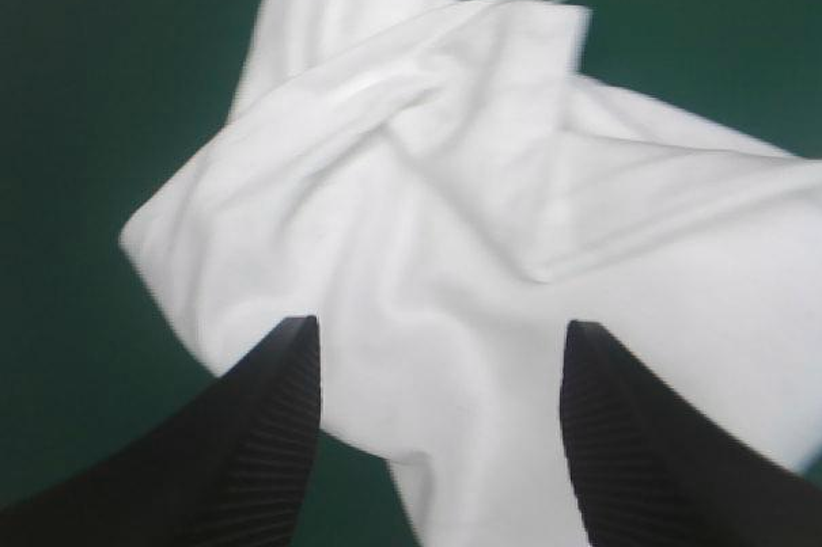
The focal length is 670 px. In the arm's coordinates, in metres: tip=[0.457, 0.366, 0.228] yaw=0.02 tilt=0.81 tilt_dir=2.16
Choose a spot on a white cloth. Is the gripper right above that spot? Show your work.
White cloth: at (417, 181)
Where the gripper would land: (609, 382)
Gap right in the picture ≈ -0.069 m
Gap up in the picture ≈ 0.076 m
Picture right, in the arm's axes = (cos(yaw), sin(yaw)) = (cos(0.02), sin(0.02)) = (1.000, 0.020)
Picture up, in the arm's axes = (-sin(yaw), cos(yaw)) = (-0.020, 1.000)
Move = gap right × picture right + gap up × picture up = -0.069 × (1.000, 0.020) + 0.076 × (-0.020, 1.000) = (-0.071, 0.075) m
Goal = tip + move = (0.457, 0.366) + (-0.071, 0.075) = (0.386, 0.441) m
Length of the move = √((-0.071)² + 0.075²) = 0.103 m
Lined up (within 0.02 m)? 0.103 ≥ 0.02, so no
